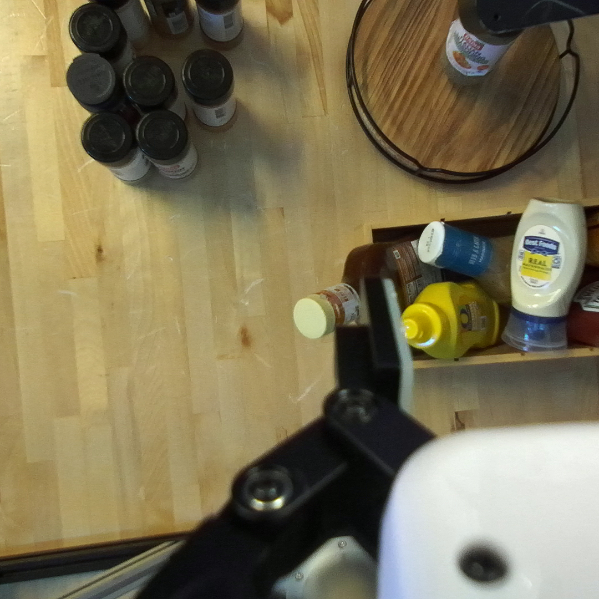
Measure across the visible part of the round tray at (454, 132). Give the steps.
Physical size ≈ 22.8 cm
Edge pixels: (347, 63), (551, 120)
Size in the image = √((551 - 347)² + (120 - 63)²) = 212 px
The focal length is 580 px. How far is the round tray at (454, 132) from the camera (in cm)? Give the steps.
Depth = focal length × physical size / size in the image = 580 × 22.8 / 212 = 62.4 cm
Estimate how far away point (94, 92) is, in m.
0.493
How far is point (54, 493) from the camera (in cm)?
59.8
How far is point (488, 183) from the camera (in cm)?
64.6
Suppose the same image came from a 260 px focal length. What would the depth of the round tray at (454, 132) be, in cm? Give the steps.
Depth = focal length × physical size / size in the image = 260 × 22.8 / 212 = 28.0 cm
